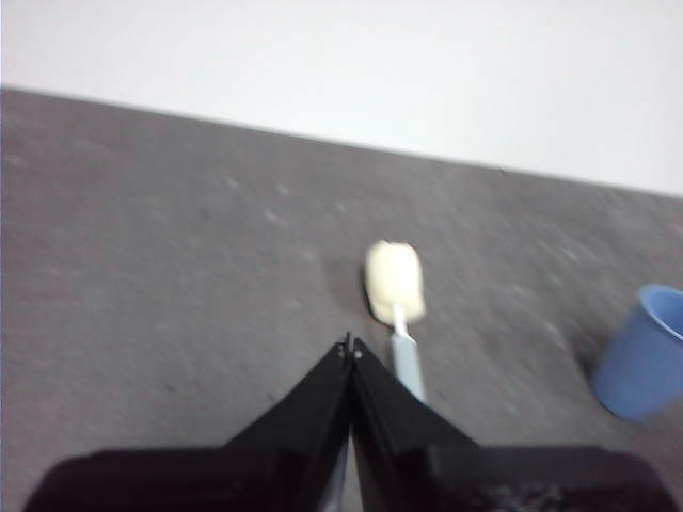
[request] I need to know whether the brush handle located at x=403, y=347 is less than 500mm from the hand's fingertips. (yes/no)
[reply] yes
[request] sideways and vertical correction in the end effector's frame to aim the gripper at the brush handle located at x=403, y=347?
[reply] right 47mm and down 150mm
